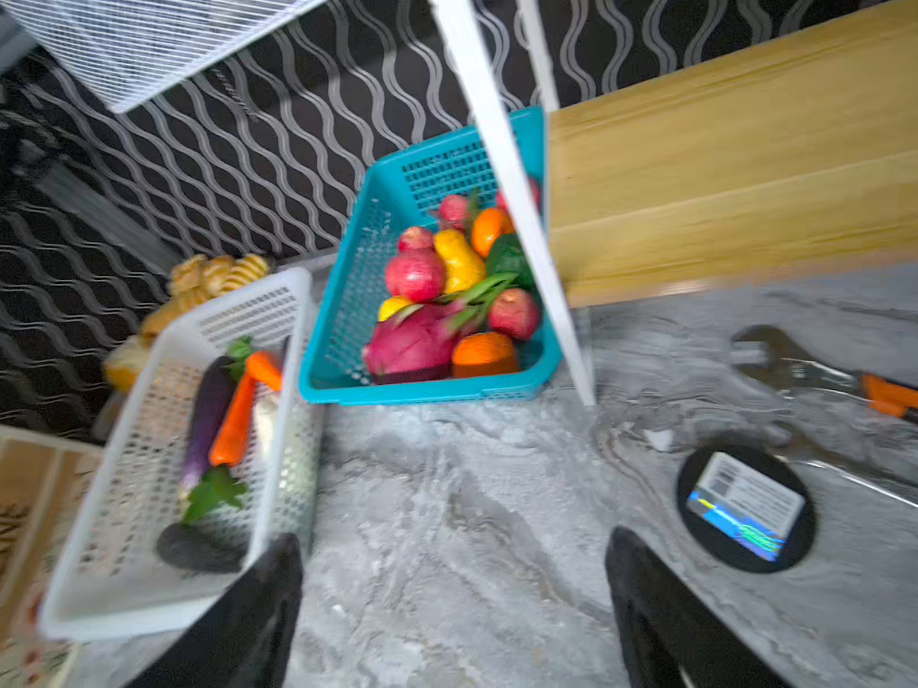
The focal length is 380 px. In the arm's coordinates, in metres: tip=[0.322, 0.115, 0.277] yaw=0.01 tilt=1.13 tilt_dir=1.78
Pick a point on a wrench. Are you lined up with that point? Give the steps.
Wrench: pixel (908, 405)
Where the gripper would land if lowered vertically: (586, 604)
Gap right in the picture ≈ 0.242 m
Gap up in the picture ≈ 0.102 m
Picture right, in the arm's axes = (cos(yaw), sin(yaw)) = (cos(0.01), sin(0.01)) = (1.000, 0.010)
Picture up, in the arm's axes = (-sin(yaw), cos(yaw)) = (-0.010, 1.000)
Move = gap right * picture right + gap up * picture up = 0.242 * (1.000, 0.010) + 0.102 * (-0.010, 1.000) = (0.241, 0.104) m
New position = tip + move = (0.322, 0.115) + (0.241, 0.104) = (0.563, 0.219) m
Distance to move = sqrt(0.241^2 + 0.104^2) = 0.262 m
Lined up (within 0.02 m)? 0.262 >= 0.02, so no
